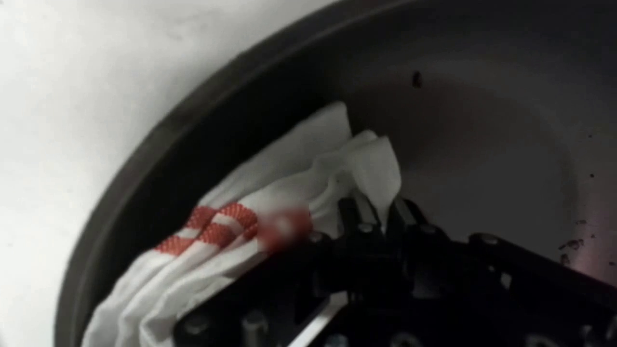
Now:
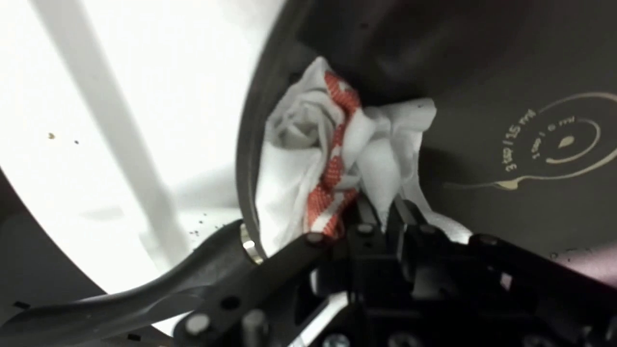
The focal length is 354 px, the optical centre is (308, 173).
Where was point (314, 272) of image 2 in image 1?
on the gripper
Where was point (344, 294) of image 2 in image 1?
moved
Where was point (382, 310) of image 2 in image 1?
on the gripper
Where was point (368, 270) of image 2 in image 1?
on the gripper
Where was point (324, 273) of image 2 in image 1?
on the gripper
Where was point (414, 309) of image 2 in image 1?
on the gripper
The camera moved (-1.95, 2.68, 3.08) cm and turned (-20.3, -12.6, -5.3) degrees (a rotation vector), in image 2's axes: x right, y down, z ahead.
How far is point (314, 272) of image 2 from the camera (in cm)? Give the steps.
Match in image 1: it moves with the camera, so can't triangulate
Depth ≈ 11.3 cm
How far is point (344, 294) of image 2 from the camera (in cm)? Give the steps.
Match in image 1: it moved, so can't triangulate
Depth ≈ 12.7 cm
